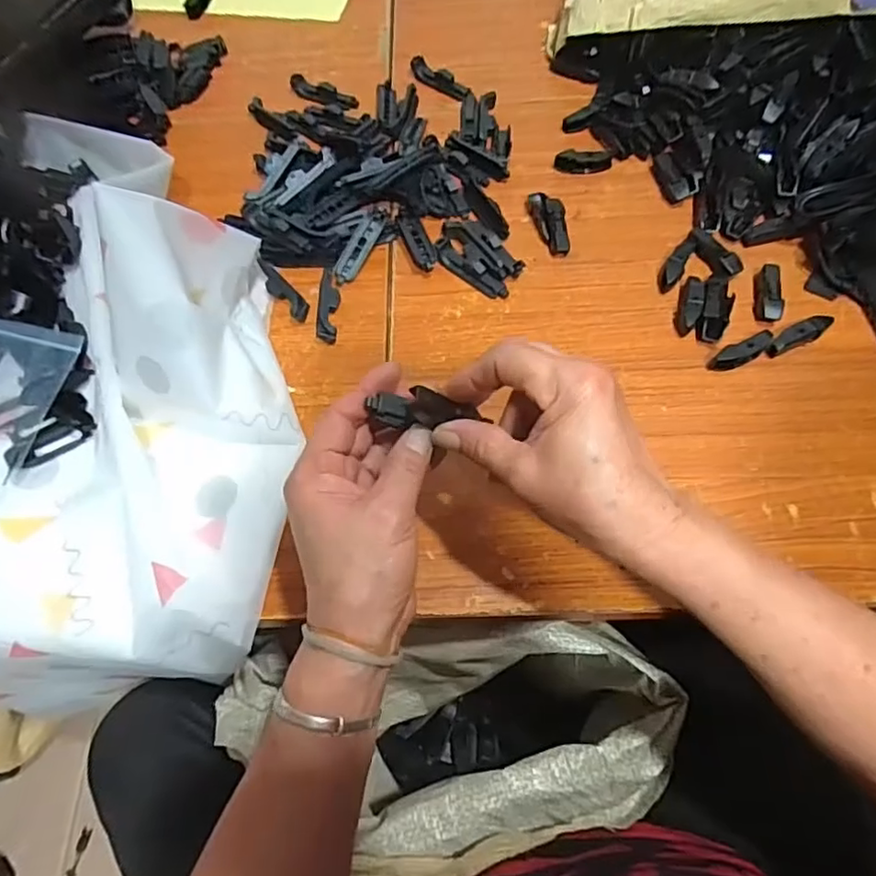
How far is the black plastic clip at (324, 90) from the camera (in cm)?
61.4
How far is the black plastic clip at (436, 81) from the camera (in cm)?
61.5
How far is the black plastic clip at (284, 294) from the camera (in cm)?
50.8
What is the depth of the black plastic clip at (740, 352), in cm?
45.9
